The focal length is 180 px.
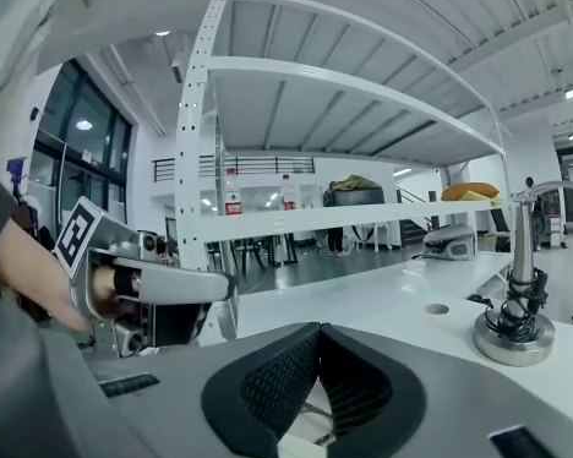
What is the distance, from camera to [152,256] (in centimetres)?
20.4

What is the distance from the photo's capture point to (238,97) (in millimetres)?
527

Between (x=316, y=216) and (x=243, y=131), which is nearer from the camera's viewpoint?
(x=316, y=216)

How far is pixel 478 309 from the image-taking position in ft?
0.833

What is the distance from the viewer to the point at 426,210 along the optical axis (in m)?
0.488

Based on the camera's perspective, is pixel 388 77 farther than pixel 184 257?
Yes

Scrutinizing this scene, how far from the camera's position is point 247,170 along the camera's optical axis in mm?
5874

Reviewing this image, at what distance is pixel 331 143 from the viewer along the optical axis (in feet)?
3.105

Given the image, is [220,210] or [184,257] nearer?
[184,257]

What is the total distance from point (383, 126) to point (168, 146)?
7.027 metres

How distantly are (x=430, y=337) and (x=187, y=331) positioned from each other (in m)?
0.384

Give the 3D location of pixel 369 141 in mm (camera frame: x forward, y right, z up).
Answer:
(897, 443, 493)

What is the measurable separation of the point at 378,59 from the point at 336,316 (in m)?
1.240

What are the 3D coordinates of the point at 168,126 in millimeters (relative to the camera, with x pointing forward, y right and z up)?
(5527, -4142, 3399)

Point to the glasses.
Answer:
(321, 409)

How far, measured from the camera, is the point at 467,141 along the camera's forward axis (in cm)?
69.9

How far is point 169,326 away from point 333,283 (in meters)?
0.907

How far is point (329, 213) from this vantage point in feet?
1.369
